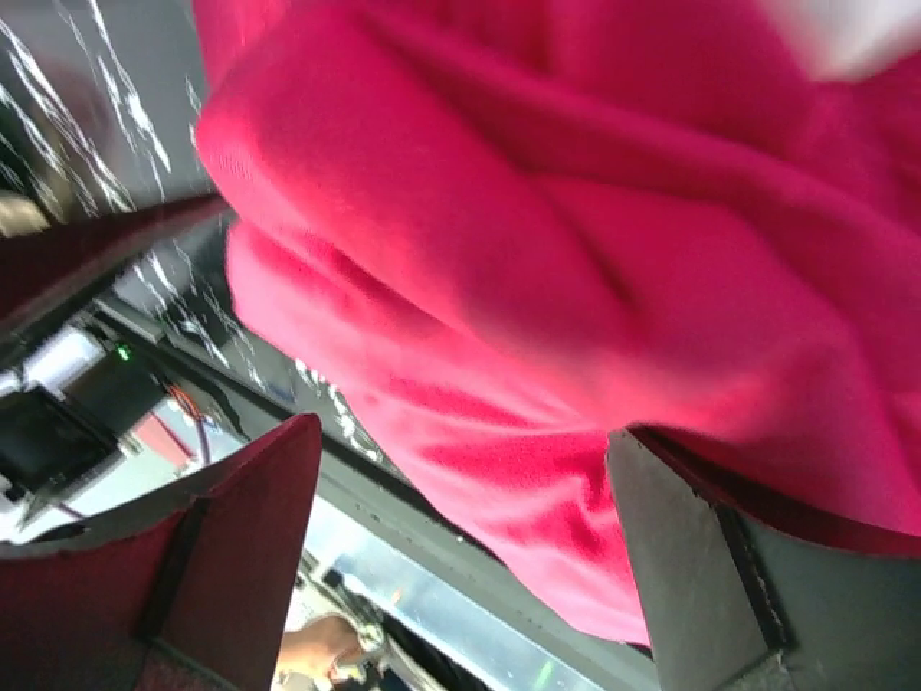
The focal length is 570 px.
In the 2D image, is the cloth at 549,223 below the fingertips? no
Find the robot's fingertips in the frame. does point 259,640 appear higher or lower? lower
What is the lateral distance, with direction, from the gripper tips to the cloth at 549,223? 15 mm to the right
